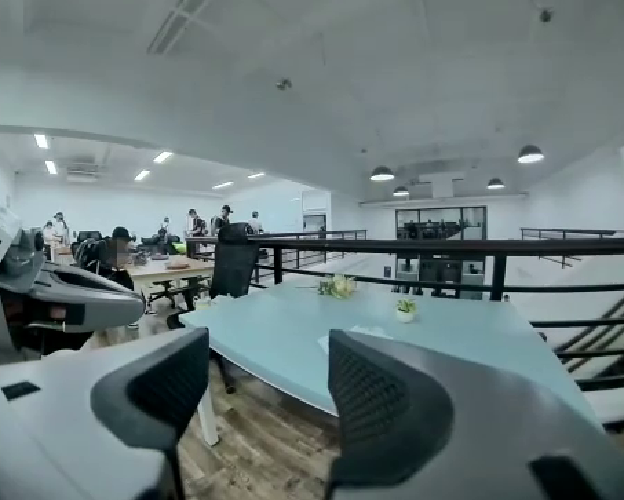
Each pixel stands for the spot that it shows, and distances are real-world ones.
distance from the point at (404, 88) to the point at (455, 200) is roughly 392.6 centimeters
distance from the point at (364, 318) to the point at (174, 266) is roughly 166.6 centimeters
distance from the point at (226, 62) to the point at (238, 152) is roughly 135.9 centimeters
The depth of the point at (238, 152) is 287.9 centimeters.
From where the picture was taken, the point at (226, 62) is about 208.2 centimeters away.
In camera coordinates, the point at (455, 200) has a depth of 561.1 centimeters.
